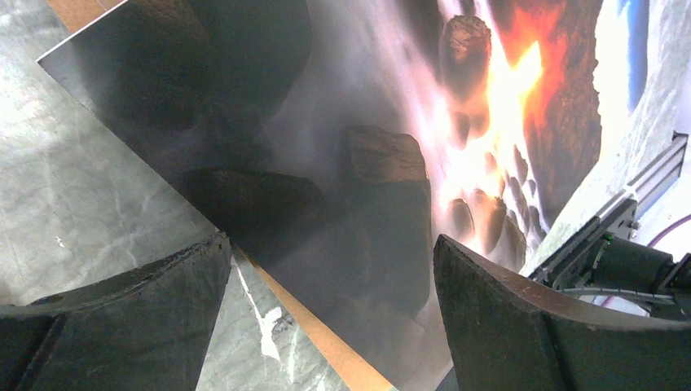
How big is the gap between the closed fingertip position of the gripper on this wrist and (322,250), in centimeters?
3.2

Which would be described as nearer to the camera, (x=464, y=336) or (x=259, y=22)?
(x=464, y=336)

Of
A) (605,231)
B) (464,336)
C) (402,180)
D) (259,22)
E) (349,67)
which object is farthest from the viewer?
(605,231)

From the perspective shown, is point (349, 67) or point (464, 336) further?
point (349, 67)

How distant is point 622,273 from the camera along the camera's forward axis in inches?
14.45

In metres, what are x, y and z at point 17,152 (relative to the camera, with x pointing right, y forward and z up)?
(-0.100, 0.106, 0.014)

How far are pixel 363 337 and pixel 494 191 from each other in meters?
0.139

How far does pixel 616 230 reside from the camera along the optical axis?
42.2 cm

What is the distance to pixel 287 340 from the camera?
0.186 m

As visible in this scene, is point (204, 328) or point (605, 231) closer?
point (204, 328)

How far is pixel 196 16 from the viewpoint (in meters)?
0.121

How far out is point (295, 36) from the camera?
0.143 meters

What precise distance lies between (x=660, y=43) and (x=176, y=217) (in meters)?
0.497

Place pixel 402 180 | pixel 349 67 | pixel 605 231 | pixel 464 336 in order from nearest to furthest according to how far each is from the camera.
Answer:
pixel 464 336 → pixel 349 67 → pixel 402 180 → pixel 605 231

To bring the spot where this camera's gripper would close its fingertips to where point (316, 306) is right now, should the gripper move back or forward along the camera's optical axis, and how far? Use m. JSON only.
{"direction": "forward", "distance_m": 0.038}

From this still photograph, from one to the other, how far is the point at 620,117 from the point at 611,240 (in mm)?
135

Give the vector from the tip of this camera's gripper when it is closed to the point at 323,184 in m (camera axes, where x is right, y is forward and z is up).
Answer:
(-0.004, 0.020, 0.024)

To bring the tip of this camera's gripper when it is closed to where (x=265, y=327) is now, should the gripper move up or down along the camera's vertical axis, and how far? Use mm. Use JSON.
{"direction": "down", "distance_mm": 48}

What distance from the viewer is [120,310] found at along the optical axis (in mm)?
77

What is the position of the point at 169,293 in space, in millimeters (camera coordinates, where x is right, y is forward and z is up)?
(-49, 99, -27)

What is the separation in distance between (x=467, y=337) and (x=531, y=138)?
20.8 centimetres

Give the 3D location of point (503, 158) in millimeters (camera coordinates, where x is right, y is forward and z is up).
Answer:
(113, 249, 28)

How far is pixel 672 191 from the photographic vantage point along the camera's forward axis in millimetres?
545

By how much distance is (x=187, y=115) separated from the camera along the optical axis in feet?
0.420

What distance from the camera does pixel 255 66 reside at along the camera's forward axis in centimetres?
13.7

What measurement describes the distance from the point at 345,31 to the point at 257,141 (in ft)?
0.207
